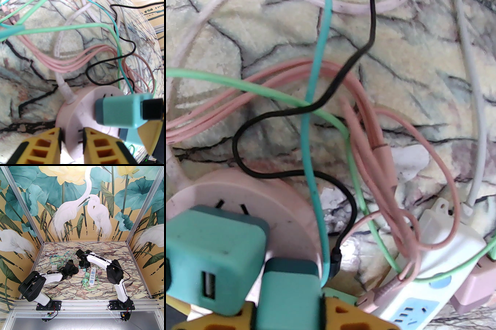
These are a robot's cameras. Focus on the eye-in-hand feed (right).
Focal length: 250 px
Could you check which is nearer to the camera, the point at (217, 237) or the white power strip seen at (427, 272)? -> the point at (217, 237)
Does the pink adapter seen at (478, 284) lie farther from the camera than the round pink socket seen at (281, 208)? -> yes
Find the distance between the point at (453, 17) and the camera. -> 12.3 cm
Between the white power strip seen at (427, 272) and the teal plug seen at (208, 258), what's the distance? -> 12.3 cm
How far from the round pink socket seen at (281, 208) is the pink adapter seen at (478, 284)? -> 16.7 cm
